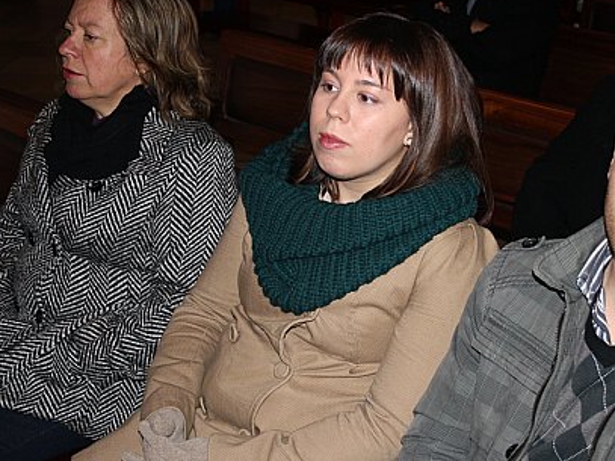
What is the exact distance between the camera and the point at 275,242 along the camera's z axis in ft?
7.07

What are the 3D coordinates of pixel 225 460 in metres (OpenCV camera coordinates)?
(-0.15, 0.41, 2.02)

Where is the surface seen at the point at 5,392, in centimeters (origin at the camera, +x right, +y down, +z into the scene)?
(-68, 37, 258)

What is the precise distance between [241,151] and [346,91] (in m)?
1.61

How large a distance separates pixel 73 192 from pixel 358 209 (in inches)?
35.6

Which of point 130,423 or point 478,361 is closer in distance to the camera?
point 478,361

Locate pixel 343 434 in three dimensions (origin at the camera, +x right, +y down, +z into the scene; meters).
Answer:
(0.07, 0.37, 2.01)

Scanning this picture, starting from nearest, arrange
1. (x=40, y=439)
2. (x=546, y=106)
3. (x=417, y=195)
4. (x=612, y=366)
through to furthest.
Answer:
(x=612, y=366) → (x=417, y=195) → (x=40, y=439) → (x=546, y=106)

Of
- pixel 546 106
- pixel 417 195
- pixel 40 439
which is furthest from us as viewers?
pixel 546 106

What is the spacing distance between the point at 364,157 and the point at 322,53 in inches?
8.8

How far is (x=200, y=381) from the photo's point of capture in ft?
7.52

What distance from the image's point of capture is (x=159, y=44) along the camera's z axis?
274 centimetres

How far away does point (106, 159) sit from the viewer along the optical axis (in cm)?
267

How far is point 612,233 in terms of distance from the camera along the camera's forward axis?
1.62 meters

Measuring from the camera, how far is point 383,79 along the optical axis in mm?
2032

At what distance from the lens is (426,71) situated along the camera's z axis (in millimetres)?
2045

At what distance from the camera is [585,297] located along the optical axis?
68.6 inches

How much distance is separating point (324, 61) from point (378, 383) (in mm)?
610

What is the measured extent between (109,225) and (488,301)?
1088 mm

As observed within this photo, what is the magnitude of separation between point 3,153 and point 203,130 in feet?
3.26

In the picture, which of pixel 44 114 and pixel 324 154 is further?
pixel 44 114

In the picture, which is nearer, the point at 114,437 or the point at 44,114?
the point at 114,437

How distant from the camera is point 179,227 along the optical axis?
2569 mm
